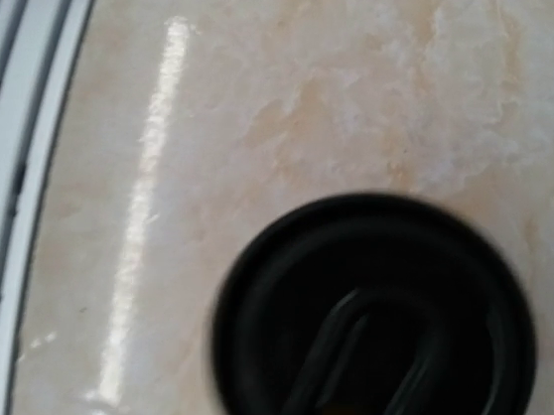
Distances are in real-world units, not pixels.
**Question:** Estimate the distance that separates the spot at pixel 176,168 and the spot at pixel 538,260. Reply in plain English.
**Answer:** roughly 7.5 inches

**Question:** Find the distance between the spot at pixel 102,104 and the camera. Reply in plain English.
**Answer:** Somewhere near 10.2 inches.

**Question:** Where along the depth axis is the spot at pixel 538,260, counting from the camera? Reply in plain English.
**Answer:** 9.4 inches, roughly.

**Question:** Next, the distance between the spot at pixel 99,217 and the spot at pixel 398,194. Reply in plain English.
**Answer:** I get 5.9 inches.

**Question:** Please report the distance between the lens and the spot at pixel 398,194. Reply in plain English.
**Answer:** Roughly 9.7 inches from the viewpoint.

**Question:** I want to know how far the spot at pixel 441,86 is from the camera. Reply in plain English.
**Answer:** Looks like 10.0 inches.

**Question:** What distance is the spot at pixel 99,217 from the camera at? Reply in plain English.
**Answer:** 9.8 inches or so.

